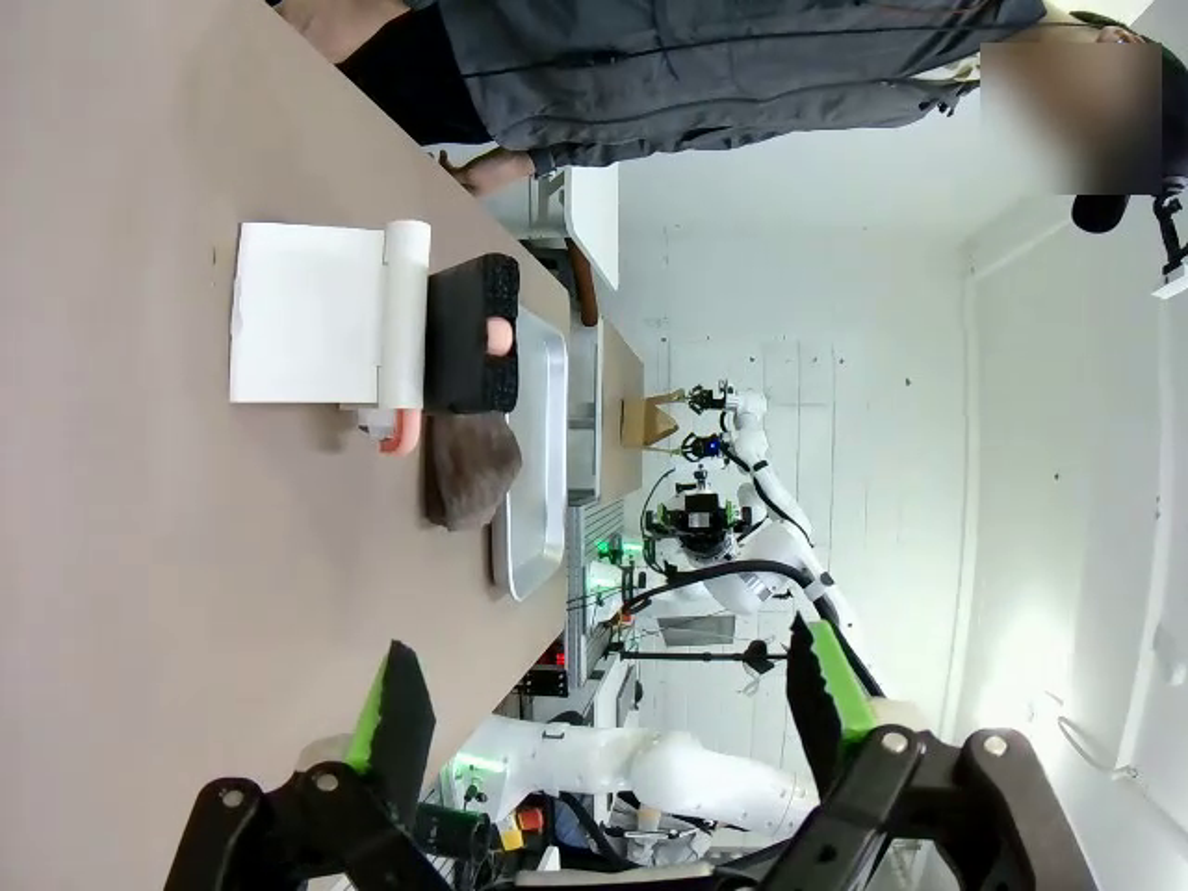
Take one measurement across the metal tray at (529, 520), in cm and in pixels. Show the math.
True size ≈ 39.1 cm
Edges: (523, 599), (543, 321)
Size in the image = √((543 − 523)² + (599 − 321)²) = 279 px
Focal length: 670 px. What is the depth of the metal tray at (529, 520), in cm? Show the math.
Depth = focal length × true size ÷ size in the image = 670 × 39.1 ÷ 279 = 93.9 cm
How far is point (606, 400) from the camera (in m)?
2.320
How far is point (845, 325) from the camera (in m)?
3.784
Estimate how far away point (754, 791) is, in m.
0.914
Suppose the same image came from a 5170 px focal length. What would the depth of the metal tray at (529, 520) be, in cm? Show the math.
Depth = focal length × true size ÷ size in the image = 5170 × 39.1 ÷ 279 = 724.5 cm
